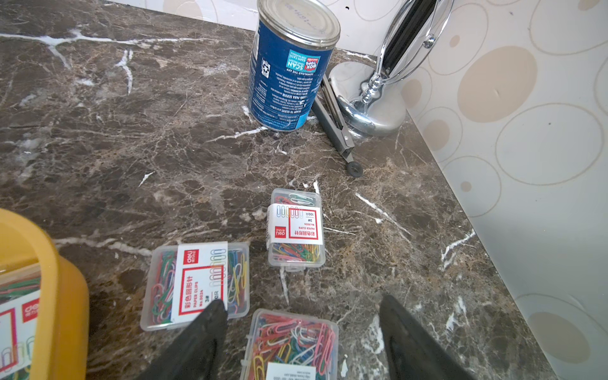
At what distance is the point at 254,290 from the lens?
0.186 meters

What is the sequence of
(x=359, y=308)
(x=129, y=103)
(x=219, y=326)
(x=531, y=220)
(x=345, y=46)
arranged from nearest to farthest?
(x=219, y=326)
(x=359, y=308)
(x=129, y=103)
(x=531, y=220)
(x=345, y=46)

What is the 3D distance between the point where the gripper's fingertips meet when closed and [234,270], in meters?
0.090

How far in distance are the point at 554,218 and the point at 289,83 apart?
0.394m

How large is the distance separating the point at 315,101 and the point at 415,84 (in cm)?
30.2

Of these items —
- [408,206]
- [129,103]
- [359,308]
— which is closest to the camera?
[359,308]

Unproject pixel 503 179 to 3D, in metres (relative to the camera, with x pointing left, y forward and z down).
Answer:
(-0.320, 0.339, -0.015)

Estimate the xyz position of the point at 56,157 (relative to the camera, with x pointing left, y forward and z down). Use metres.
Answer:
(0.214, 0.184, -0.026)

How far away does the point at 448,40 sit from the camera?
402 millimetres

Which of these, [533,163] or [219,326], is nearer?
[219,326]

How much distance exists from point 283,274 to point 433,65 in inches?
18.80

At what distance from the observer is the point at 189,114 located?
9.72 inches

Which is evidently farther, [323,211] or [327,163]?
[327,163]

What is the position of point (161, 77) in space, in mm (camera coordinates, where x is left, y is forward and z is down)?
(172, 259, -127)

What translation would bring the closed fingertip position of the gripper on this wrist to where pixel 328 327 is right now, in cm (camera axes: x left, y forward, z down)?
(-2.0, 7.8, 5.4)

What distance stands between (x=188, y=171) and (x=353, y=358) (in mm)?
225

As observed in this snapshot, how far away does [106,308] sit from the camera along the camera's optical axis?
152mm

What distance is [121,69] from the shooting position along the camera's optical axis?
0.246 metres

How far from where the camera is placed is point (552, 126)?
0.946 ft

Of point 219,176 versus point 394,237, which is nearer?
point 219,176

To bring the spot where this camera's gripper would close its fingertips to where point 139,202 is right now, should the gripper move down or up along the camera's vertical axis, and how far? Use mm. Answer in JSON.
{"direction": "up", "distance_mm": 39}

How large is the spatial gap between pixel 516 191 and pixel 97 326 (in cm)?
51.0

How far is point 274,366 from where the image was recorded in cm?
14.6

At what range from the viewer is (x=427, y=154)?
0.359m

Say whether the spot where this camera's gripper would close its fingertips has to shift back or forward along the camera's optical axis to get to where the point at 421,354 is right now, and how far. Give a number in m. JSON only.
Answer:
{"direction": "back", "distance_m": 0.032}

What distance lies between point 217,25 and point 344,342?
437 millimetres

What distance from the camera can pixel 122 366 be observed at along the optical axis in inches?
5.57
